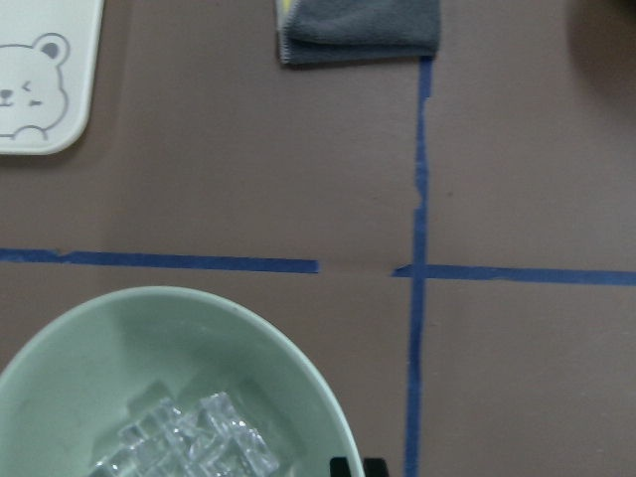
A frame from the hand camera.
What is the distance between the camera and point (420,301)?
32.9 centimeters

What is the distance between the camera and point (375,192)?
34.2 centimeters

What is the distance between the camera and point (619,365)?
31.8 centimeters

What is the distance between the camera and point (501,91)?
35.0 centimeters

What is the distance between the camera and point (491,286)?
32.9 centimeters

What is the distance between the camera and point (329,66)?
35.8 centimeters

